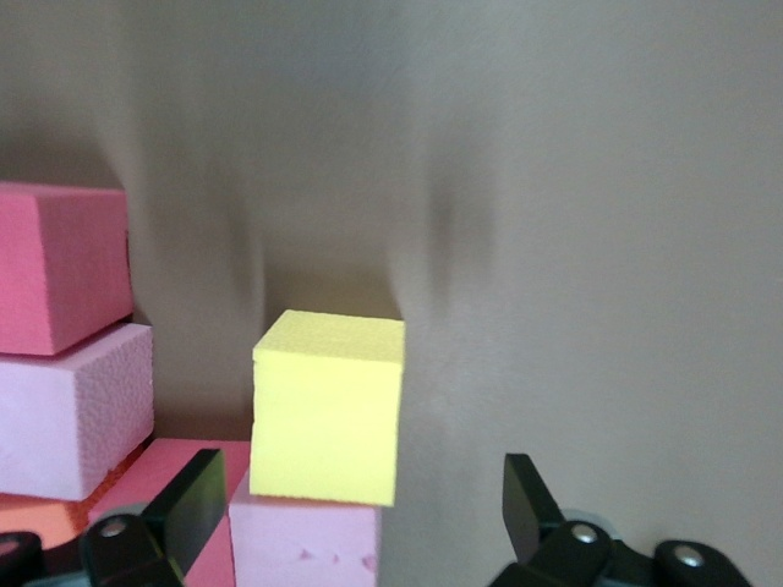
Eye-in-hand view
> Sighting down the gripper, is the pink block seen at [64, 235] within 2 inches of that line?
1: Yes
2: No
2
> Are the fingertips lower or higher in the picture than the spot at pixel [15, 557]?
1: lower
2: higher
2
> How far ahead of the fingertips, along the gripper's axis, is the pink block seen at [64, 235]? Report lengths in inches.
0.9 inches
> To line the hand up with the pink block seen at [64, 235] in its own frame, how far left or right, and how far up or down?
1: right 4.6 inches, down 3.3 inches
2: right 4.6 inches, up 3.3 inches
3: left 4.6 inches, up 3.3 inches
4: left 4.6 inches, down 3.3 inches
3
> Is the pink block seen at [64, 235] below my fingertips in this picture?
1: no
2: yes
1
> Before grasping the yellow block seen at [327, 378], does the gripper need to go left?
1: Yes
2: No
1
